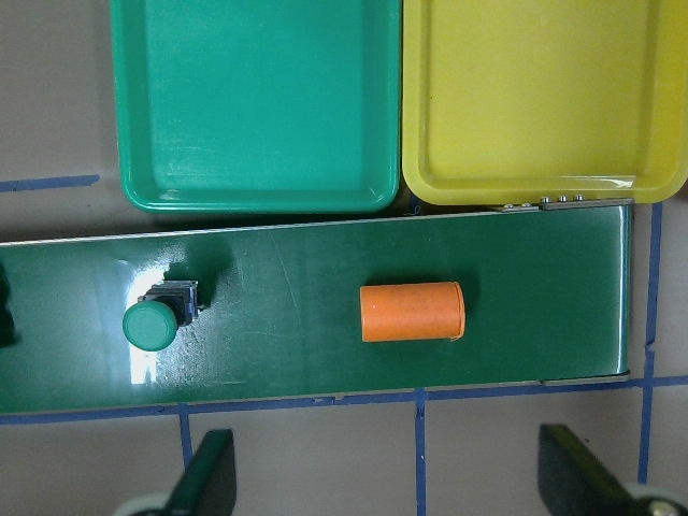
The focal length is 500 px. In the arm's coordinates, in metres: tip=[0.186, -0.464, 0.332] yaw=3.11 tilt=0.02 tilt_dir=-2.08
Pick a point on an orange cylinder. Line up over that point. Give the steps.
Orange cylinder: at (419, 311)
Going straight down, the gripper lands at: (359, 300)
Gap right in the image ≈ 0.047 m
Gap up in the image ≈ -0.009 m
Image right, in the arm's axes = (cos(yaw), sin(yaw)) = (cos(3.11), sin(3.11)) = (-1.000, 0.032)
Image up, in the arm's axes = (-sin(yaw), cos(yaw)) = (-0.032, -1.000)
Move = gap right × image right + gap up × image up = 0.047 × (-1.000, 0.032) + (-0.009) × (-0.032, -1.000) = (-0.047, 0.011) m
Goal = tip + move = (0.186, -0.464) + (-0.047, 0.011) = (0.139, -0.453) m
Length of the move = √((-0.047)² + 0.011²) = 0.048 m
Already lined up (within 0.02 m)? 0.048 ≥ 0.02, so no
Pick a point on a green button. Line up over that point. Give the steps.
Green button: at (148, 323)
Going straight down, the gripper lands at: (359, 300)
Gap right in the image ≈ -0.154 m
Gap up in the image ≈ -0.006 m
Image right, in the arm's axes = (cos(yaw), sin(yaw)) = (cos(3.11), sin(3.11)) = (-1.000, 0.032)
Image up, in the arm's axes = (-sin(yaw), cos(yaw)) = (-0.032, -1.000)
Move = gap right × image right + gap up × image up = -0.154 × (-1.000, 0.032) + (-0.006) × (-0.032, -1.000) = (0.154, 0.001) m
Goal = tip + move = (0.186, -0.464) + (0.154, 0.001) = (0.340, -0.463) m
Length of the move = √(0.154² + 0.001²) = 0.154 m
Already lined up (within 0.02 m)? 0.154 ≥ 0.02, so no
